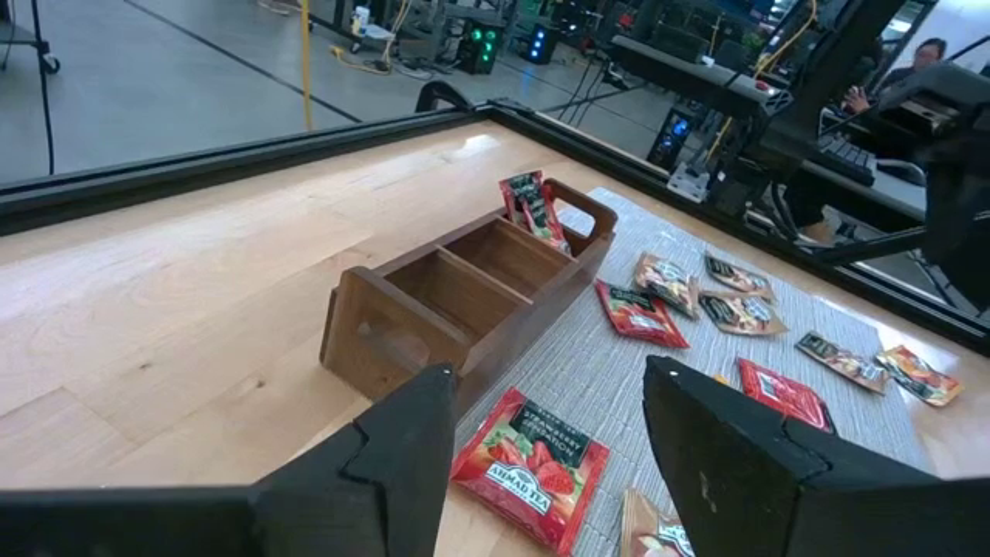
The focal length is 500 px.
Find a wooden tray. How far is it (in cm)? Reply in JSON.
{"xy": [461, 300], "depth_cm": 30.4}
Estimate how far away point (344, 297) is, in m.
0.243
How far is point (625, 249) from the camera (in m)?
0.522
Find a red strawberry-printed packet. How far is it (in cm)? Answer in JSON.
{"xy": [528, 463], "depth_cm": 25.0}
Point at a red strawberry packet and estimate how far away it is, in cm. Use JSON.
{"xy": [778, 392], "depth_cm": 37.6}
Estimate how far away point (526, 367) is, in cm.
31.8
